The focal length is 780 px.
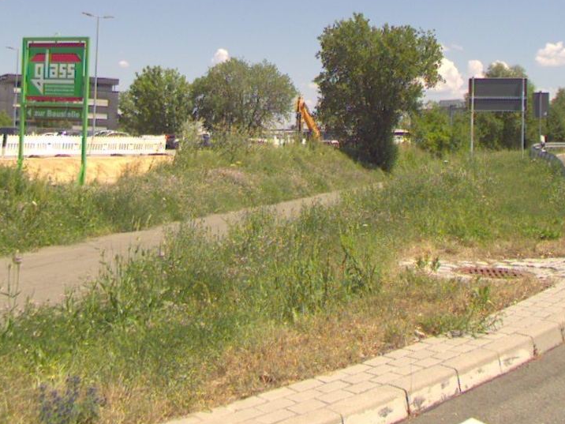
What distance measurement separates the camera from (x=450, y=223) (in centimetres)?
1041

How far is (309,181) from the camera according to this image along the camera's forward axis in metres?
27.7

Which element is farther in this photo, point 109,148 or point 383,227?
point 109,148

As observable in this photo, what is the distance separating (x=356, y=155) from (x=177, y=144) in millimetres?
20851

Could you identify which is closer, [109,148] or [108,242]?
[108,242]

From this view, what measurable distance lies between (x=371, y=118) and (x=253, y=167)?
1626cm

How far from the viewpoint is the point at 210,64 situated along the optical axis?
74275 mm

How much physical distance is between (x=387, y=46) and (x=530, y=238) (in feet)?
102

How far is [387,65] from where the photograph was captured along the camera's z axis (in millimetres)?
39431

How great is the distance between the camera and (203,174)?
2052cm

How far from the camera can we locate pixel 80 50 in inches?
655

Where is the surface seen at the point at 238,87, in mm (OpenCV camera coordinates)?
(-4035, -11166, 72121)

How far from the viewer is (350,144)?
136 feet

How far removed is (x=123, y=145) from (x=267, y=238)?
35916 mm

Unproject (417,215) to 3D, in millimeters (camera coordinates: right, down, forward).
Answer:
(1839, 31, 11122)

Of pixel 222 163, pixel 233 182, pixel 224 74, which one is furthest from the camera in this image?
pixel 224 74

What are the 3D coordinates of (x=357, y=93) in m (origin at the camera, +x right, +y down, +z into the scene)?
(3.81, -5.89, 40.53)

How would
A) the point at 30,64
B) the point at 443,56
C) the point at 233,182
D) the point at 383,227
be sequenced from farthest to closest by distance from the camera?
the point at 443,56
the point at 233,182
the point at 30,64
the point at 383,227

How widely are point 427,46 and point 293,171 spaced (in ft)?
52.7

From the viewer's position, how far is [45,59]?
16.9m

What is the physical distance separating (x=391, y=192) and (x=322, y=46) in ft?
99.6

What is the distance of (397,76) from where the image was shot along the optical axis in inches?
1583

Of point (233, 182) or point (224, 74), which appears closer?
point (233, 182)
